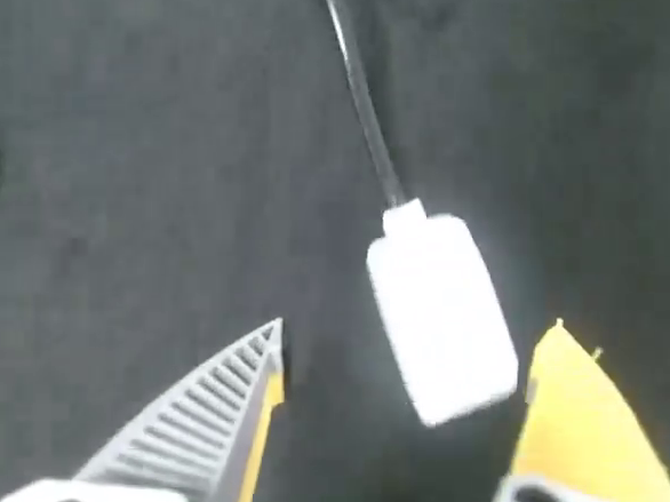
Q: quick check: the spot at (154, 198) or the spot at (643, 366) closer to cam?
A: spot at (154, 198)
Q: Give me the depth of the outlet socket at (440, 319). Answer in centimetres. No need to be exact. Just the number.
A: 14
Q: How far is the spot at (347, 492) from where the picture was taken in centimetres? No need to be exact. Just the number.
A: 17
Q: how far is the spot at (525, 336) from the outlet socket at (440, 319) in real life
Answer in centimetres. No need to be exact. Just the number.
A: 4
Q: Q: distance between the spot at (373, 129) and the spot at (643, 366) in centimetres? No need to be exact. Just the number.
A: 12
